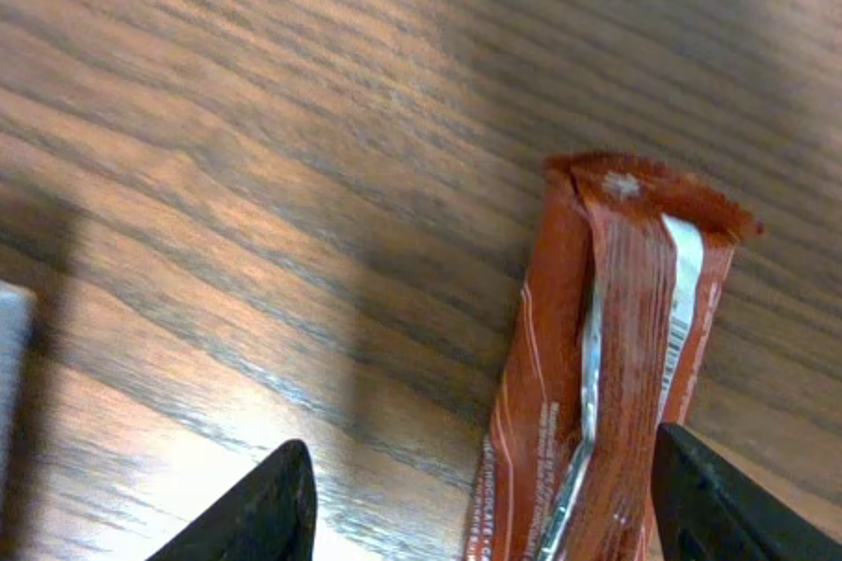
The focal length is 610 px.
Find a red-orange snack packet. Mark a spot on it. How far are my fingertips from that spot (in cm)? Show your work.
Where the fingertips would meet: pixel (467, 488), depth ≈ 9.5 cm
Red-orange snack packet: pixel (642, 234), depth ≈ 11.9 cm
Ahead = object depth − fingertip depth = 11.9 − 9.5 = 2.4 cm
Right of the fingertips ≈ 3.5 cm
Down from the fingertips ≈ -4.1 cm
Distance = √(ahead² + right² + down²) = √(2.4² + 3.5² + (-4.1)²) = 5.9 cm
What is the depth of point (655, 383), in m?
0.123
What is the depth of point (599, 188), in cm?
12.7
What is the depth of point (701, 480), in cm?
7.7
